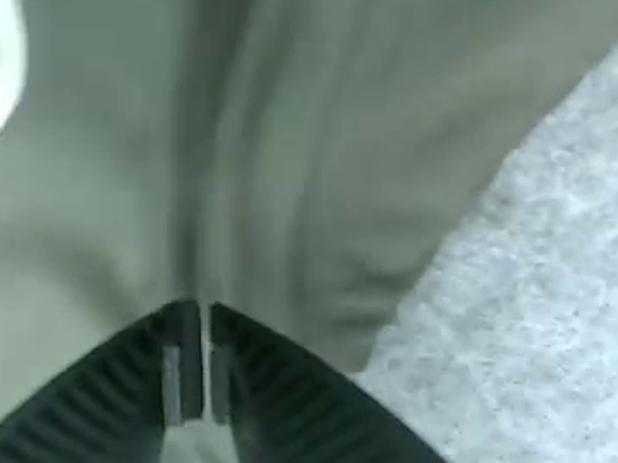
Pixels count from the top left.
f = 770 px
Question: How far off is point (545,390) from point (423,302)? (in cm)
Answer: About 4.6 cm.

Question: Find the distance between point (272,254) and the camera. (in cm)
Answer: 16.3 cm, roughly.

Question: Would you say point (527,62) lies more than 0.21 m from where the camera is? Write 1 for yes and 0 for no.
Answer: 0

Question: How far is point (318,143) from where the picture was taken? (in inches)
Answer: Looks like 5.9 in.

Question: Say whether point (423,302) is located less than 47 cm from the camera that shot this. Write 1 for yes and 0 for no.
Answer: 1

